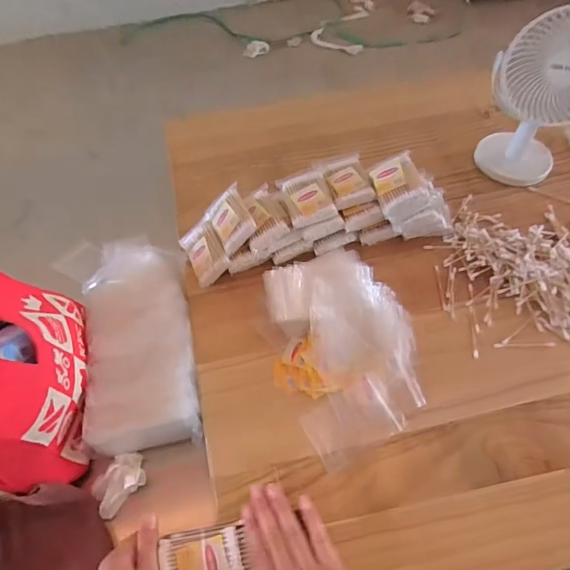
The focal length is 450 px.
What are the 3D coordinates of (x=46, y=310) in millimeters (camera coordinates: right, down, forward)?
(-263, 28, 501)

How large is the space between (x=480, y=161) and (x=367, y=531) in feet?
1.868

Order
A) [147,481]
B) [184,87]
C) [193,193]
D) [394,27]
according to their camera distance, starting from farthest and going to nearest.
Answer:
[394,27]
[184,87]
[193,193]
[147,481]

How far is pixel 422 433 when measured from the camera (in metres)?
0.491

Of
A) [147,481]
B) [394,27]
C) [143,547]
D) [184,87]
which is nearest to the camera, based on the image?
[143,547]

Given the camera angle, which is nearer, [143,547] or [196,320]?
[143,547]

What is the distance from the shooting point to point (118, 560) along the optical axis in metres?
0.408

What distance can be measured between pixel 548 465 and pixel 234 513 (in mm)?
323

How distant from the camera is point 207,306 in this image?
585mm

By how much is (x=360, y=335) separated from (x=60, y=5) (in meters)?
2.071

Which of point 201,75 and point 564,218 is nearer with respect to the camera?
point 564,218

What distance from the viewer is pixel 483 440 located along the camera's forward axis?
48.2cm

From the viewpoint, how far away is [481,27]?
1945mm

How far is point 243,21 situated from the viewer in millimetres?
1967

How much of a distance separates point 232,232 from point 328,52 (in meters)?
1.516

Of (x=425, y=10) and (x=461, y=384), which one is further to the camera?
(x=425, y=10)

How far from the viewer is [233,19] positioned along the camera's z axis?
1930 millimetres

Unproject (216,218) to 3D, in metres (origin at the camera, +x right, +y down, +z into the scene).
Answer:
(-0.091, -0.087, 0.598)

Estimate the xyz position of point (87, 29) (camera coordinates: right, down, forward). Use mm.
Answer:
(-836, -1080, 1923)

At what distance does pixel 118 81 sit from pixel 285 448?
5.501ft

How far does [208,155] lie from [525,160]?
1.617ft

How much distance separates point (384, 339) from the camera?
538 millimetres

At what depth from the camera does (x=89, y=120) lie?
4.484 ft
